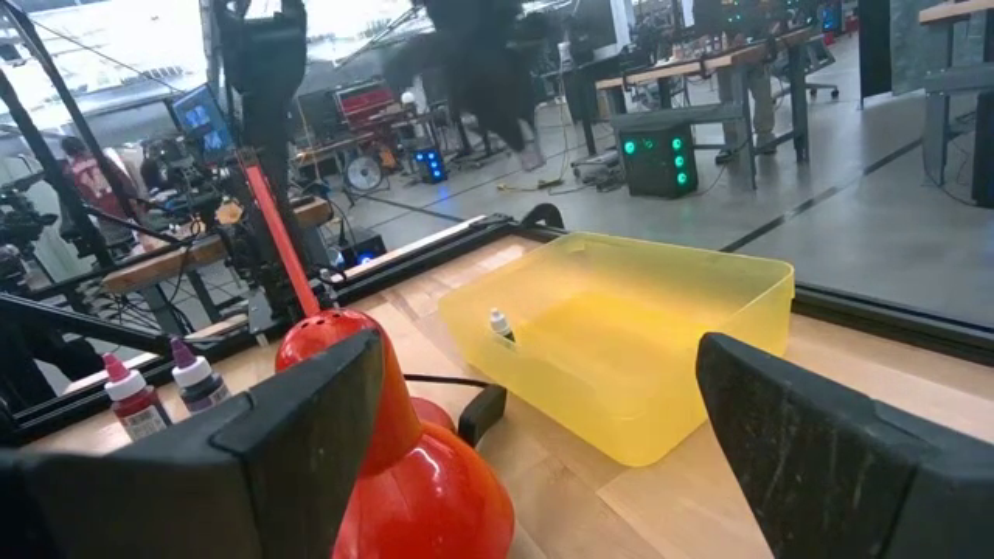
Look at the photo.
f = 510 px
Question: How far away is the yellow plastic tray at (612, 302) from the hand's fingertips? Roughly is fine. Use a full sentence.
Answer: The distance from the fingertips to the yellow plastic tray at (612, 302) is 43 centimeters.

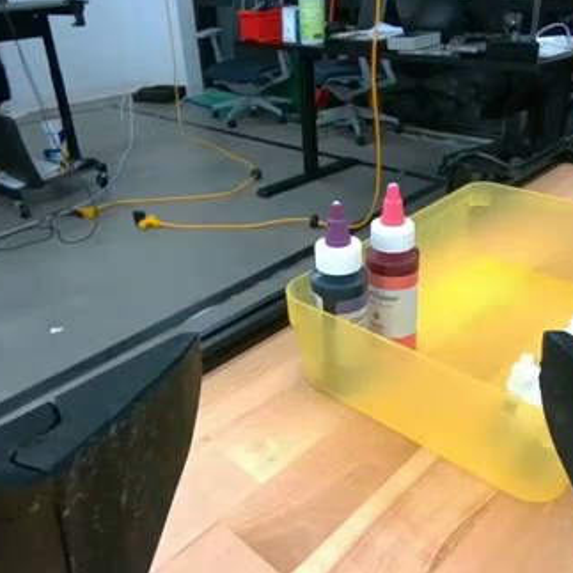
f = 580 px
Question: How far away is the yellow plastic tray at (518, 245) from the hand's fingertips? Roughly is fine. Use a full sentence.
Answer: The distance from the fingertips to the yellow plastic tray at (518, 245) is 43 centimeters.

